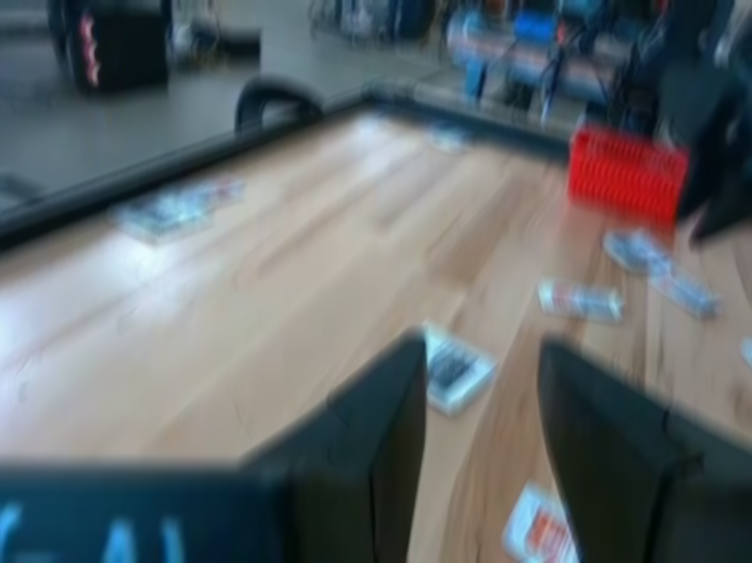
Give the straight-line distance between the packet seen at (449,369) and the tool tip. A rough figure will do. 219 mm
